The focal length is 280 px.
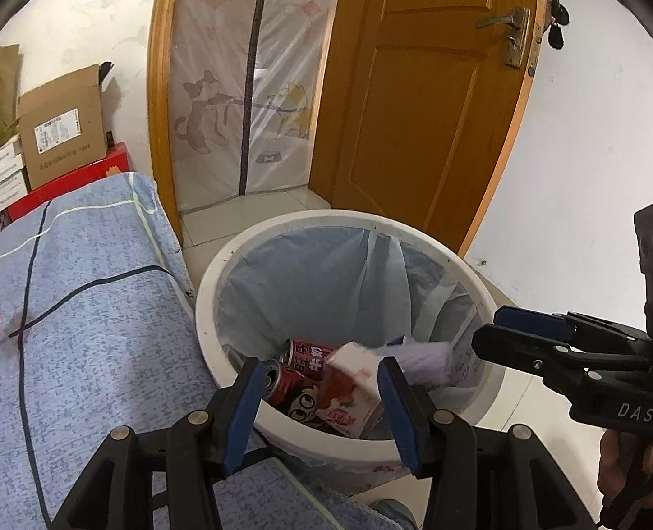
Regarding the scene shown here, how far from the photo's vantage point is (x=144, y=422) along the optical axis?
102mm

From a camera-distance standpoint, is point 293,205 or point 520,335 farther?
point 293,205

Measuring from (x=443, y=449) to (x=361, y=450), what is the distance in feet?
0.227

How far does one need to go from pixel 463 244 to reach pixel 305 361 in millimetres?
566

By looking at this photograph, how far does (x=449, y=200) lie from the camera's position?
0.679 m

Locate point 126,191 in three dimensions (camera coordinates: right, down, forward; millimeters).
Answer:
(-272, -109, 299)

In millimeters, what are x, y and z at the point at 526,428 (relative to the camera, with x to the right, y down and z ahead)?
(63, 49, 58)

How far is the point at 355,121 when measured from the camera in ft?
3.492

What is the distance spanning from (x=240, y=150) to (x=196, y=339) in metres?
1.257

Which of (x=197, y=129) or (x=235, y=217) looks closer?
(x=197, y=129)

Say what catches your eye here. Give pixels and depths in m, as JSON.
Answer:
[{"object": "blurred white tissue", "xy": [421, 354], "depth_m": 0.191}, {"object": "white trash bin", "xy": [204, 300], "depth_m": 0.174}, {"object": "blue checked cloth", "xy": [92, 318], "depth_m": 0.139}, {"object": "wooden door", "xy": [421, 111], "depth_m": 0.710}]

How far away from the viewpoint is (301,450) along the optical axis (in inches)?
4.43

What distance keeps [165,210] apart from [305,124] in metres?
0.841

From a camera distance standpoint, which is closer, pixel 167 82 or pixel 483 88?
pixel 483 88

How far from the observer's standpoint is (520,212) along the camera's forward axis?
2.762 ft

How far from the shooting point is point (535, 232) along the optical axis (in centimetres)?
81.0

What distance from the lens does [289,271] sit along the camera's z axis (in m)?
0.285

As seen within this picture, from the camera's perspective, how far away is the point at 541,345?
3.80 inches
